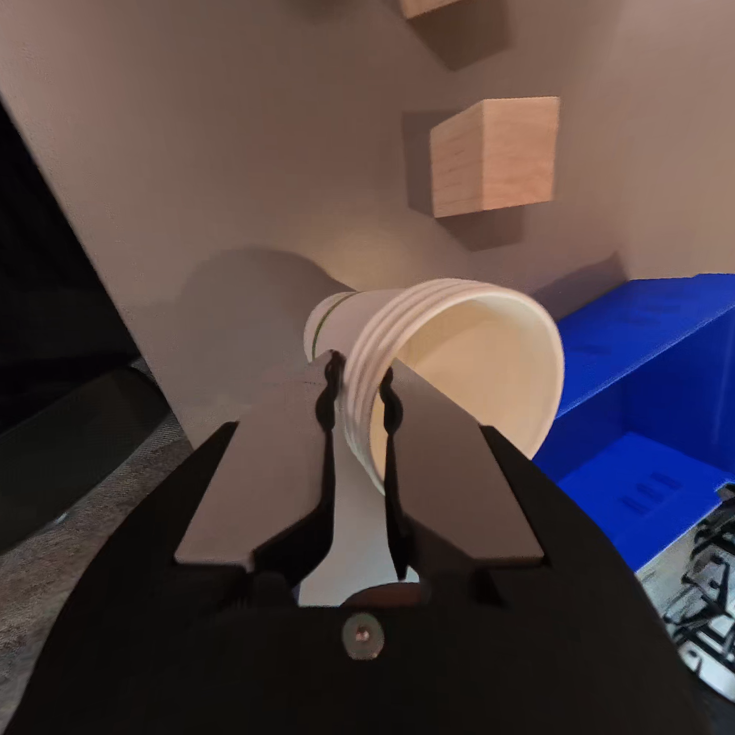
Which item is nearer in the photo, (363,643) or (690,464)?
(363,643)

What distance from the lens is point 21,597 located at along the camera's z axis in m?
0.908

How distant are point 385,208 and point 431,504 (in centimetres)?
20.7

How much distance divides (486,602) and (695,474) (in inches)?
17.05

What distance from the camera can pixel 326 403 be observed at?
0.104 meters

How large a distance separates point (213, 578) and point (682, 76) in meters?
0.444

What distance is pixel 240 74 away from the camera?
18.8cm

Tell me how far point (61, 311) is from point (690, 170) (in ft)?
1.816

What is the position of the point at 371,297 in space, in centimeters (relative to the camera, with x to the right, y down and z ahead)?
(0.1, -3.1, 17.1)

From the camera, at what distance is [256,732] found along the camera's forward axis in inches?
1.51

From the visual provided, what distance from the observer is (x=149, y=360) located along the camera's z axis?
0.205 metres

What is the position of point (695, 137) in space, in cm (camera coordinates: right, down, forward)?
(27.5, -19.1, 32.3)

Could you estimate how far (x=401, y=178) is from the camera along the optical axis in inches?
9.22

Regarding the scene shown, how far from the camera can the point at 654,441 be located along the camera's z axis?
402mm

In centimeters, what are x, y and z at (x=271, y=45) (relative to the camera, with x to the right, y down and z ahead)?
(-4.9, -16.0, 19.1)

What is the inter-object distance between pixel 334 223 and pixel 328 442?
6.75 inches

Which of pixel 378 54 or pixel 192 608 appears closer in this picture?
pixel 192 608

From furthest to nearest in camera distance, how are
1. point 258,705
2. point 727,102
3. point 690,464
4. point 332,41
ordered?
point 690,464
point 727,102
point 332,41
point 258,705

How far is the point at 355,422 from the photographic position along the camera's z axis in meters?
0.127

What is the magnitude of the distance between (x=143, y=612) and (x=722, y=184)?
0.516 metres

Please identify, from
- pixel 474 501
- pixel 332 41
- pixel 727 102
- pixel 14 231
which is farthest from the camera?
pixel 727 102

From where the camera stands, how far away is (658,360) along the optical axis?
0.358 meters

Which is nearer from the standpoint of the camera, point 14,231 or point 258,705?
point 258,705
